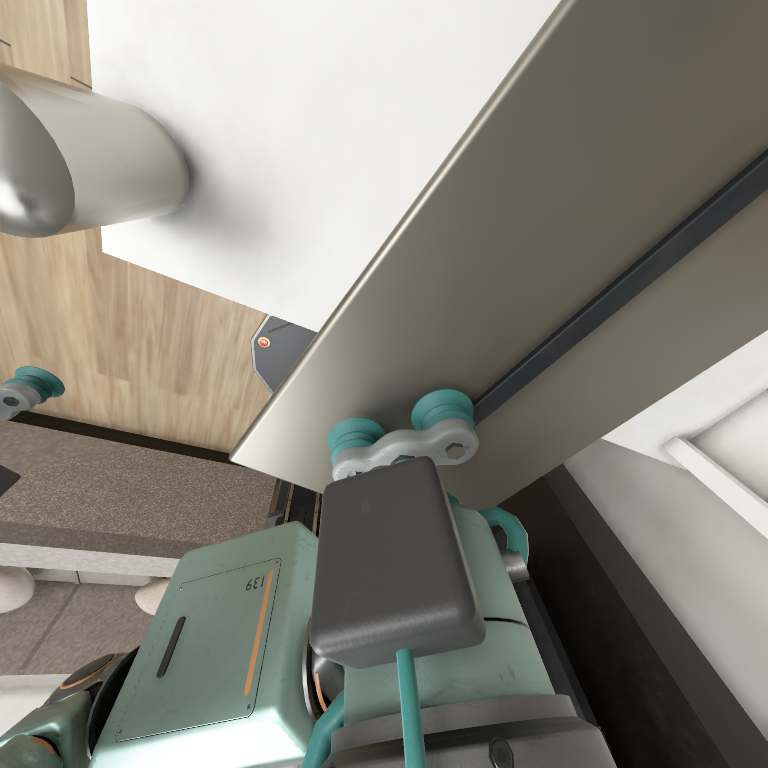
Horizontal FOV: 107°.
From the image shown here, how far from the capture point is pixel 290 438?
15.0 centimetres

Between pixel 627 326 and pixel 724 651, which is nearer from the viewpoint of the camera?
pixel 627 326

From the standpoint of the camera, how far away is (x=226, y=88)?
0.949ft

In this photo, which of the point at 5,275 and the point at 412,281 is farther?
the point at 5,275

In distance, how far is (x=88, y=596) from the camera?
1.825m

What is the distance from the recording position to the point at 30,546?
1.166m

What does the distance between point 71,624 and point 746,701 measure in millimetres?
3006

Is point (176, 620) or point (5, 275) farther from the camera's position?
point (5, 275)

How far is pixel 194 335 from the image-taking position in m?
1.403

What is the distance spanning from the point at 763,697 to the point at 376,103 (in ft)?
4.341

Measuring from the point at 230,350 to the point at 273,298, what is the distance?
4.030 ft

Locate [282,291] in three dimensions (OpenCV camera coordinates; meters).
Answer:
(-0.149, -0.135, 0.413)

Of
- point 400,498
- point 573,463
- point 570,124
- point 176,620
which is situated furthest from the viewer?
point 573,463

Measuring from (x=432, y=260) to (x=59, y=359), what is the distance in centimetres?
209.9

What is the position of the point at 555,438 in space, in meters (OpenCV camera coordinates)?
(0.105, 0.034, 0.174)

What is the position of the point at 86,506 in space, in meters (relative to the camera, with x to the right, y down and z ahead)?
(-1.406, 0.579, 1.334)

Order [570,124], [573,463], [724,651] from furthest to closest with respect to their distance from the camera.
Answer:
[573,463]
[724,651]
[570,124]

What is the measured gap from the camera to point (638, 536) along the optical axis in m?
0.881

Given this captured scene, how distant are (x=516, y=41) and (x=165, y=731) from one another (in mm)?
879

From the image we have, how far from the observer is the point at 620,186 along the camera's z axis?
0.099 meters

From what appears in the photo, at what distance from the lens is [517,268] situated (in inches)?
4.39

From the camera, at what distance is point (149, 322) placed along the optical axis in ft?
4.413

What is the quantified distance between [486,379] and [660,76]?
110mm
